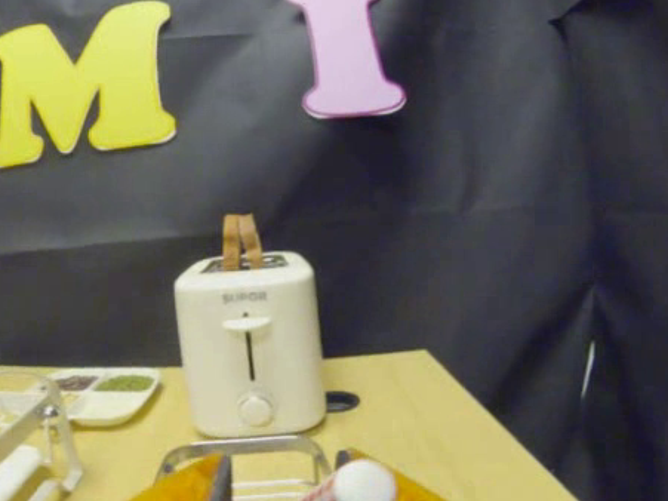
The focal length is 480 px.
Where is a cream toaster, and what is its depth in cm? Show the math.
Location: (245, 307)
Endpoints: (181, 352), (320, 338)
Apparent span = sqrt((320 - 181)**2 + (352 - 338)**2) = 140 px
Real span ~ 11.5 cm
Depth = focal length * real span / apparent span = 480 * 11.5 / 140 = 39.4 cm
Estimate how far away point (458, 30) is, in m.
0.712
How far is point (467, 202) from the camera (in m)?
0.735
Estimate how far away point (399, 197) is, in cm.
73.4
